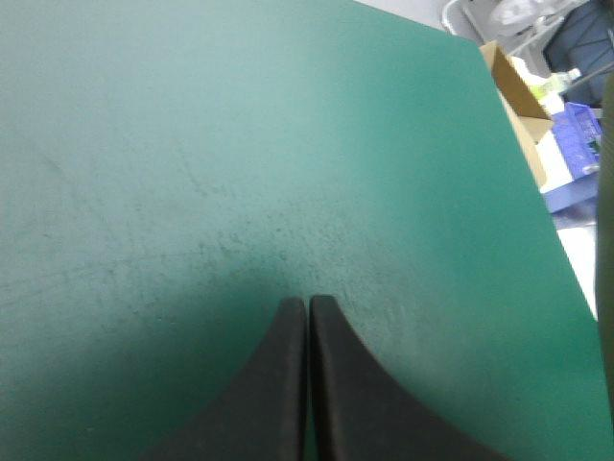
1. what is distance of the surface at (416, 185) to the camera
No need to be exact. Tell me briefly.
Estimated at 58cm.
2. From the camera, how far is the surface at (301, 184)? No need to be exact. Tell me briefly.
The surface at (301, 184) sits about 47cm away.
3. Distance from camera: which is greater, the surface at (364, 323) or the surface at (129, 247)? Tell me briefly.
Probably the surface at (364, 323).
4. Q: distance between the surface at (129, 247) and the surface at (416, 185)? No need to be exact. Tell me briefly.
It's about 36cm.
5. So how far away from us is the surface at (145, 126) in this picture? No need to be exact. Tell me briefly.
Around 39cm.
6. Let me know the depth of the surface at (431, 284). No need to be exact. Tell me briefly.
About 52cm from the camera.
